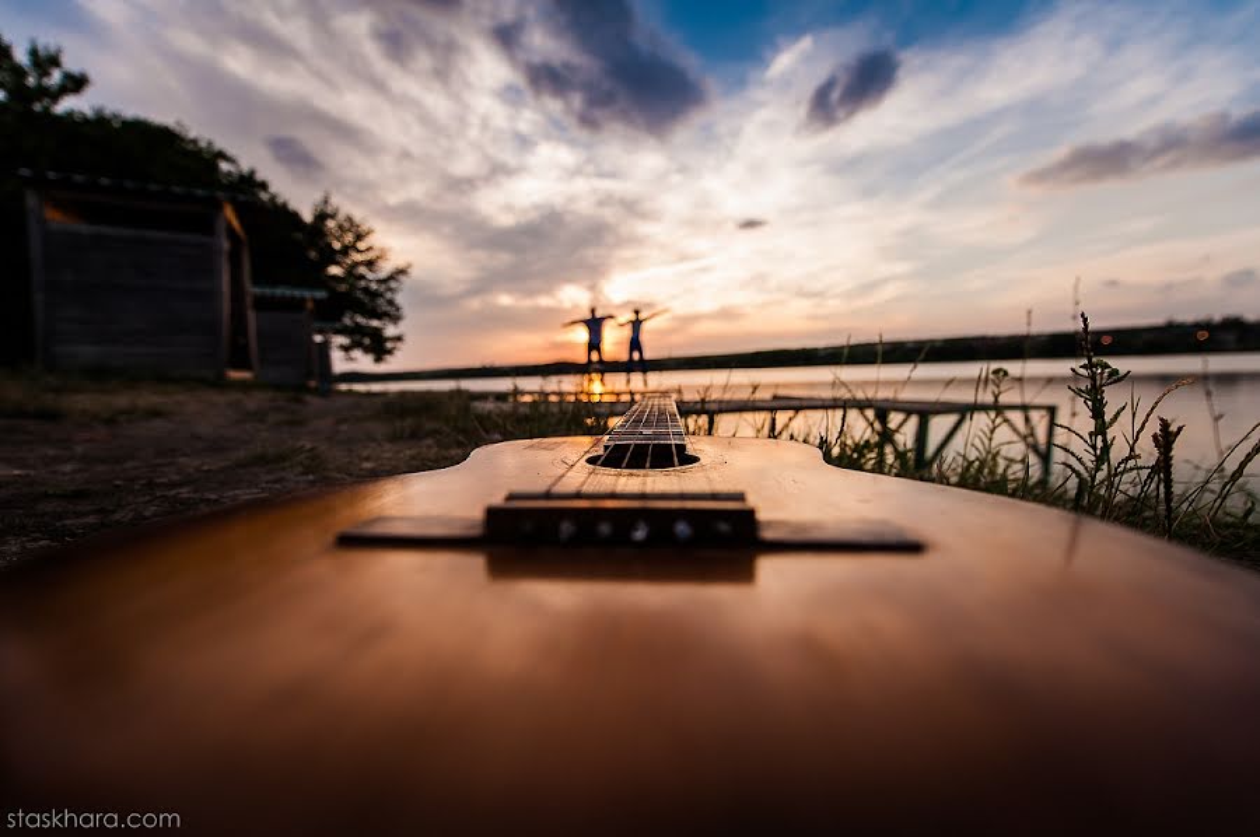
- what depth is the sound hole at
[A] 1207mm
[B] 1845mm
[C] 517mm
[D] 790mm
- C
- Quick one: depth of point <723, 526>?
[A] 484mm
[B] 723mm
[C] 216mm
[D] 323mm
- D
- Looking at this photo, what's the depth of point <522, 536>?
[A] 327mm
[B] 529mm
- A
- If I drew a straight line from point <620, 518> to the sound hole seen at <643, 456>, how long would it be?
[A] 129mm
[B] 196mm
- B
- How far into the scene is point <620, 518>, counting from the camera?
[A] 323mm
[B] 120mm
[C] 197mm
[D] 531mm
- A
